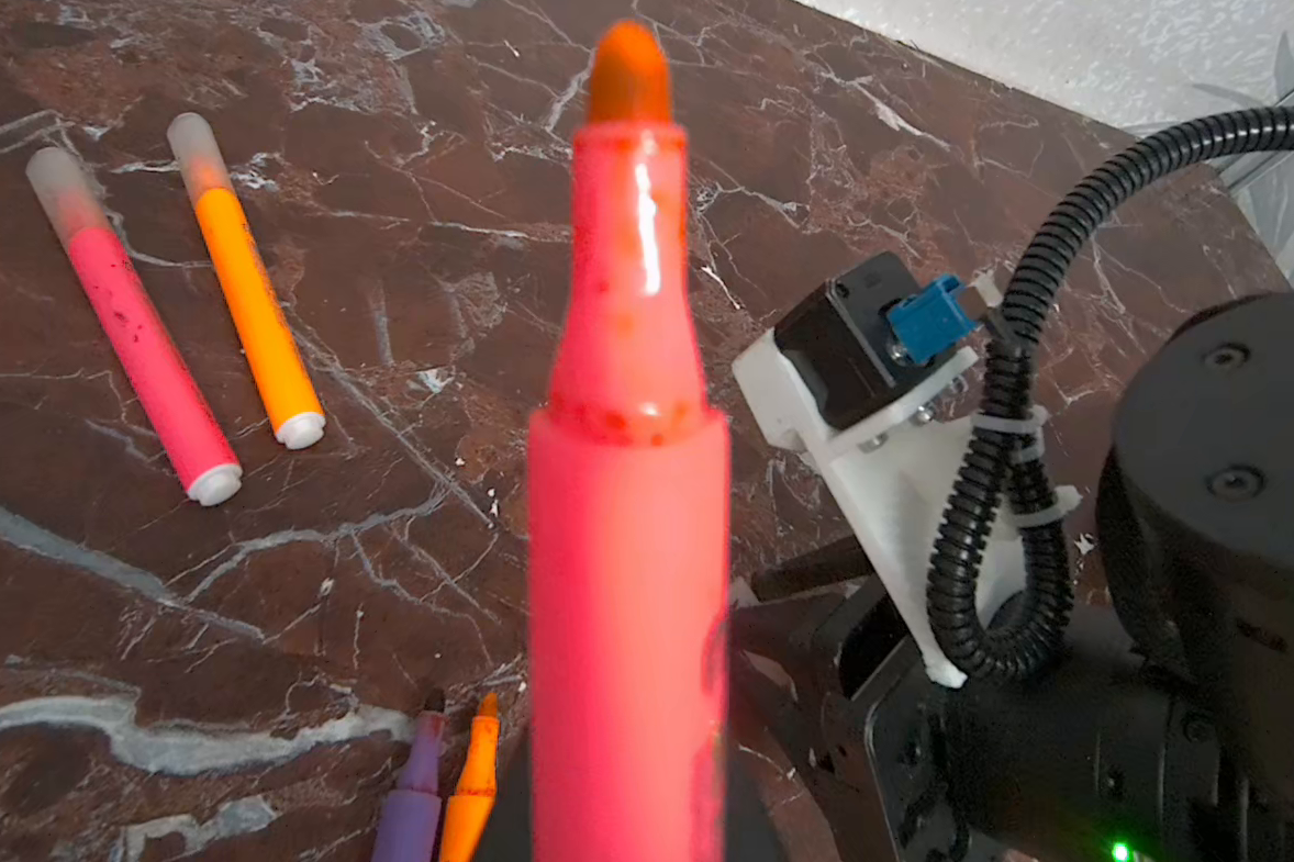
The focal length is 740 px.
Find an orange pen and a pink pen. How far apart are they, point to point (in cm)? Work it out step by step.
Orange pen: at (251, 295), depth ~ 25.7 cm
Pink pen: at (207, 465), depth ~ 22.3 cm
Offset across the image ~ 4.9 cm
Depth offset = 25.7 - 22.3 = 3.4 cm
Distance = sqrt(offset across the image**2 + depth offset**2) = sqrt(4.9**2 + 3.4**2) = 6.0 cm
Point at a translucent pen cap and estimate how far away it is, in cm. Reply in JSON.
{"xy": [191, 135], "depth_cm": 28.2}
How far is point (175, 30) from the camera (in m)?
0.322
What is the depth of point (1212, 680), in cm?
11.1
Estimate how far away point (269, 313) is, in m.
0.256
